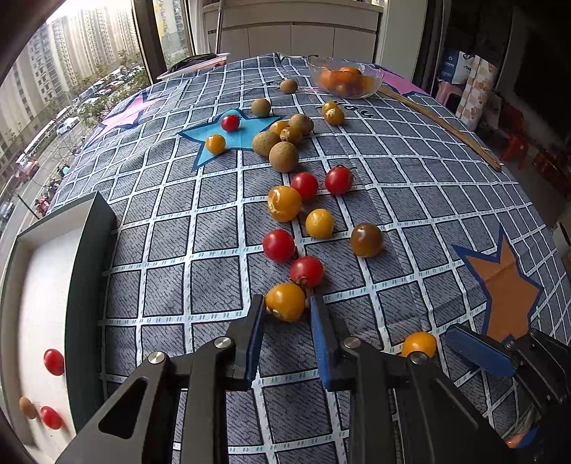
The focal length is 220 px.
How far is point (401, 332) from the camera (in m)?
0.115
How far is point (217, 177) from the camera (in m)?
0.185
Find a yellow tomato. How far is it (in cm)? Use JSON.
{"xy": [284, 200], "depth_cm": 14.4}
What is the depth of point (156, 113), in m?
0.285
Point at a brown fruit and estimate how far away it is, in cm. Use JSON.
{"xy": [262, 142], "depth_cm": 18.0}
